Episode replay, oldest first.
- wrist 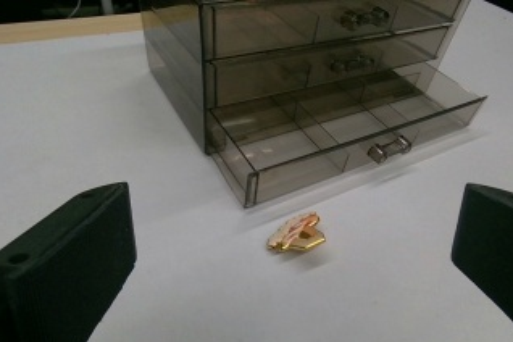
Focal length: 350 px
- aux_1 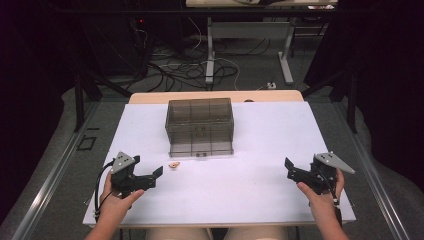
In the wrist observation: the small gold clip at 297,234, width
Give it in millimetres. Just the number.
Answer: 30
